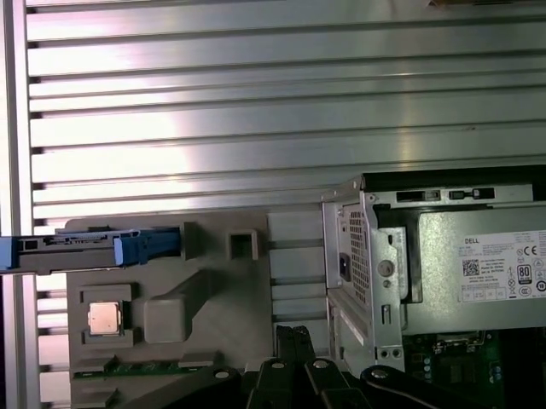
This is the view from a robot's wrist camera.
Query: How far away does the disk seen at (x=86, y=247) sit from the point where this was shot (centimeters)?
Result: roughly 21.4 centimeters
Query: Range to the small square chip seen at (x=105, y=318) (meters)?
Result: roughly 0.344 meters
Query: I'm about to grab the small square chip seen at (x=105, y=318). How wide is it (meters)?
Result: roughly 0.033 meters
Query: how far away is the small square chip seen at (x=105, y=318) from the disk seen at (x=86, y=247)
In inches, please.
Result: roughly 6.5 inches
